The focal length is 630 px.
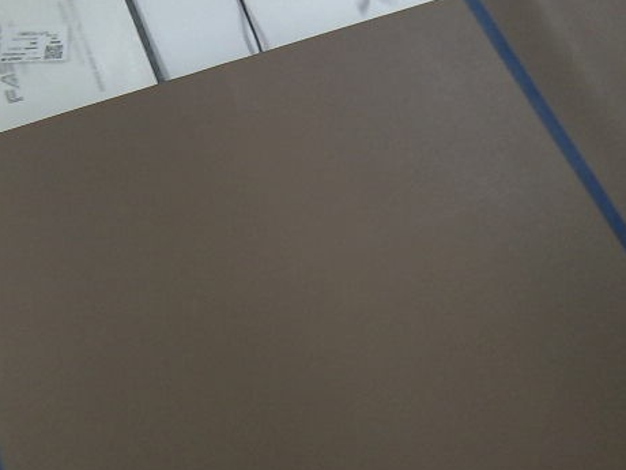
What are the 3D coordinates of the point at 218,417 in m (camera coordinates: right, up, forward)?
(-0.055, -0.106, 0.360)

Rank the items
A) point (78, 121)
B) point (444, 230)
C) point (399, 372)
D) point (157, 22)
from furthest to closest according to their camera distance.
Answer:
1. point (157, 22)
2. point (78, 121)
3. point (444, 230)
4. point (399, 372)

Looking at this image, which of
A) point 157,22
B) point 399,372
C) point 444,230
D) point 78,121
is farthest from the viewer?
point 157,22

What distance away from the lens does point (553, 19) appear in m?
0.47

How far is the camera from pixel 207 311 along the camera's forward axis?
385 millimetres

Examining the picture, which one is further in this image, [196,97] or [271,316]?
[196,97]

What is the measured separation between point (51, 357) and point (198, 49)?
278mm

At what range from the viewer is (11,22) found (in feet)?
1.71

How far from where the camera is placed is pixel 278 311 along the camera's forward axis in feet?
1.26

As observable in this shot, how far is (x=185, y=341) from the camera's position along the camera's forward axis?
0.38m

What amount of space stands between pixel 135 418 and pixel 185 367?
0.134 ft

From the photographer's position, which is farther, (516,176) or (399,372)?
(516,176)

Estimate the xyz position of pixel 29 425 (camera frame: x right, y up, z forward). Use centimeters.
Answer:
(-16.5, -11.1, 35.6)

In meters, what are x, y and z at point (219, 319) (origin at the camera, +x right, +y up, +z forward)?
(-0.057, -0.052, 0.383)

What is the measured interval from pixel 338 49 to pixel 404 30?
5.1cm

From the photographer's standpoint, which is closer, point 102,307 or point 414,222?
point 102,307

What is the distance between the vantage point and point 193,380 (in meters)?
0.37

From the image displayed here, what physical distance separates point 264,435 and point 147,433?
0.07 metres

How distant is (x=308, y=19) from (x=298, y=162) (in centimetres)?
17.5

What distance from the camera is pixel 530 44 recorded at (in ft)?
1.53

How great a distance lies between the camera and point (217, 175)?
1.383ft

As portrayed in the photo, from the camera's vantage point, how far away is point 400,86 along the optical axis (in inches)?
17.72

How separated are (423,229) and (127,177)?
0.650 feet
